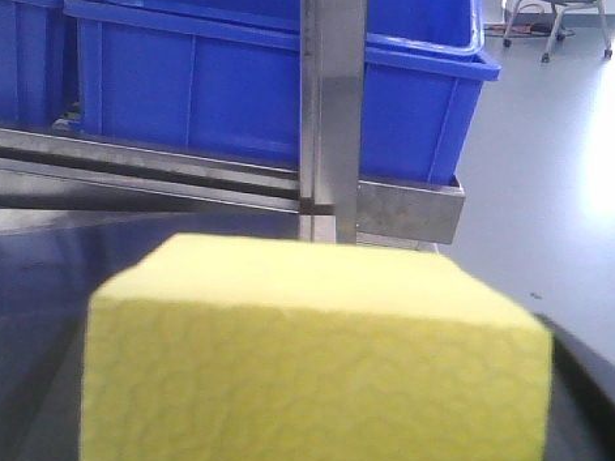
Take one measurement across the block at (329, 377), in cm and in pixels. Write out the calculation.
True span ≈ 5.4 cm
Opposite edges: (84, 377), (549, 377)
Apparent span = 549 − 84 = 465 px
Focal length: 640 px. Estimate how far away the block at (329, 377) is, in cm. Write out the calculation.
Distance from the camera = focal length × true span / apparent span = 640 × 5.4 / 465 = 7.4 cm
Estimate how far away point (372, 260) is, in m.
0.10
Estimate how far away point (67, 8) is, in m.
0.67
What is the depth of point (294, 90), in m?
0.70
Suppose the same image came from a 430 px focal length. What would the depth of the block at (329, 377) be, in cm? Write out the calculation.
Distance from the camera = focal length × true span / apparent span = 430 × 5.4 / 465 = 5.0 cm
